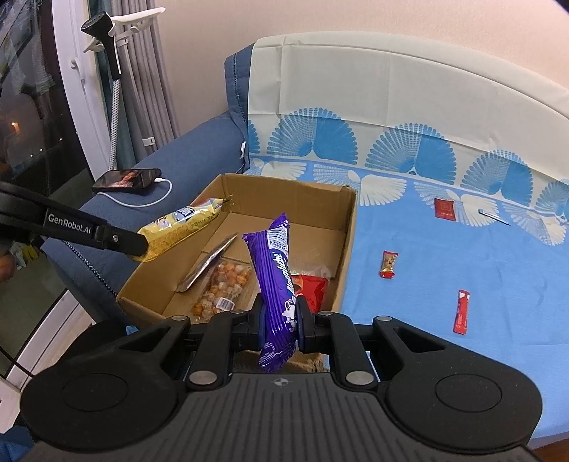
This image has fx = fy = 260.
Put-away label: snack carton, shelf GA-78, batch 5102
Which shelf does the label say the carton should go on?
Shelf GA-78
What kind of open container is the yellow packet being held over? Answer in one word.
Box
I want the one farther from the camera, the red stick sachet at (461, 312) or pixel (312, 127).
pixel (312, 127)
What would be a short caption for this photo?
Robot grippers packing snacks on a bed
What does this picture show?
A black gripper holds a purple packet in front of an open cardboard box of packaged items on a blue bed, while another gripper holds a yellow packet over the box.
